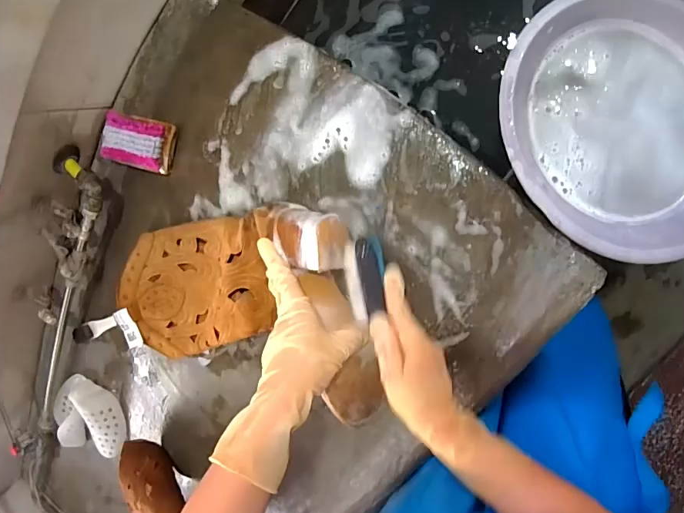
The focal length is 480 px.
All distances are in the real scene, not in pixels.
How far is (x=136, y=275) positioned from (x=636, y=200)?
2.003 feet

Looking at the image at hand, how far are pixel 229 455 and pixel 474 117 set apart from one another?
0.51 metres

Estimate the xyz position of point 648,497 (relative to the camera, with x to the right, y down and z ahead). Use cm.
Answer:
(34.0, 26.0, 39.4)

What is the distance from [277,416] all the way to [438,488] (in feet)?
0.58

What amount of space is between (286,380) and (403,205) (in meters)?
0.22

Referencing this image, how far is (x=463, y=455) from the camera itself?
1.285 feet

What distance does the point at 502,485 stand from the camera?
370mm

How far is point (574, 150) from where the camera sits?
445mm

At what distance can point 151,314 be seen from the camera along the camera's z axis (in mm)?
592

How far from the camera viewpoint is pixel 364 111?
484mm

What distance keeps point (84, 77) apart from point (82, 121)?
0.215ft

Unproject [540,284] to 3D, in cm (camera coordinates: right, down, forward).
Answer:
(19.6, 2.6, 44.1)

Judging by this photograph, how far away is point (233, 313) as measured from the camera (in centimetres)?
54.1

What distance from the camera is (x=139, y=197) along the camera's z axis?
0.60 metres

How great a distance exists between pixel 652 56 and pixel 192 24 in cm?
52.8

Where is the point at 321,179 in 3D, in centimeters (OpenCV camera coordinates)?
(-2.3, -8.4, 51.3)

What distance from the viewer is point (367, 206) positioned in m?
0.50

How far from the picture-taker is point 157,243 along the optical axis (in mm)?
583
